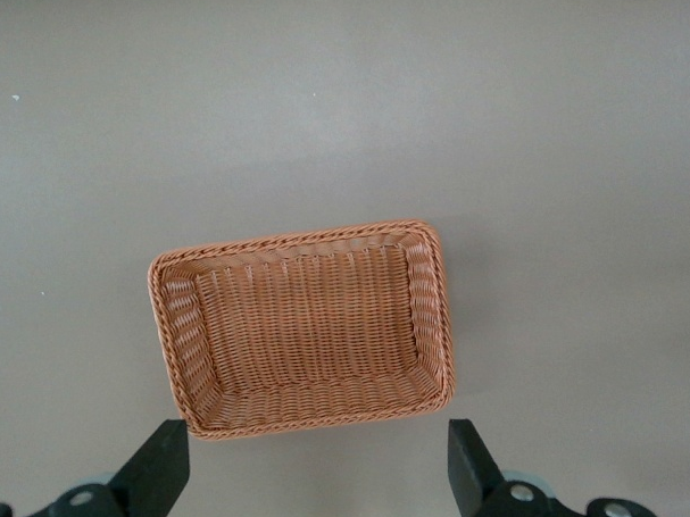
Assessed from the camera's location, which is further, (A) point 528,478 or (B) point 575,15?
(A) point 528,478

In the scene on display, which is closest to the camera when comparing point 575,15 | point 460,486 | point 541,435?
point 460,486

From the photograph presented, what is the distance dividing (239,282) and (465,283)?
0.29 metres

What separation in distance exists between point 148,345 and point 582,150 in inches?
24.31

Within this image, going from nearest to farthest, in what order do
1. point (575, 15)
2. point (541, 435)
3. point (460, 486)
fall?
point (460, 486)
point (575, 15)
point (541, 435)

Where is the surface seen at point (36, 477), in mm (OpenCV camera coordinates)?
(-433, 308, 613)

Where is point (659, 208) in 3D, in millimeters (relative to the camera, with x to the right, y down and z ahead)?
(408, -65, 565)

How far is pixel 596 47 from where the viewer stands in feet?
1.75

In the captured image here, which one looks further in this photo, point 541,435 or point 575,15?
point 541,435

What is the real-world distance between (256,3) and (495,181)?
1.181ft

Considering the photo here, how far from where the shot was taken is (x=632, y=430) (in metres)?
0.61

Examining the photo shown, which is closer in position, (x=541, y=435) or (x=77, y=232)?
(x=77, y=232)

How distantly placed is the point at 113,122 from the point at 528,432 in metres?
0.69

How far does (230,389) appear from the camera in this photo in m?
0.59

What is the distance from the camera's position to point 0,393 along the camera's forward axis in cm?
59.3

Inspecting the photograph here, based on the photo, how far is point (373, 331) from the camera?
580mm

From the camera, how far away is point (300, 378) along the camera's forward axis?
1.937ft

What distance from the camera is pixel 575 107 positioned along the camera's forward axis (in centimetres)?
54.4

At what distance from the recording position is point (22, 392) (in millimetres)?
593

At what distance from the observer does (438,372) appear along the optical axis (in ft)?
1.79

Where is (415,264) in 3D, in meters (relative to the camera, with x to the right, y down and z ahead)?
(0.088, 0.007, 0.550)

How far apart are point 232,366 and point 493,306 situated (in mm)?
357

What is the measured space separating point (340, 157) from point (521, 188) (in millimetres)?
233
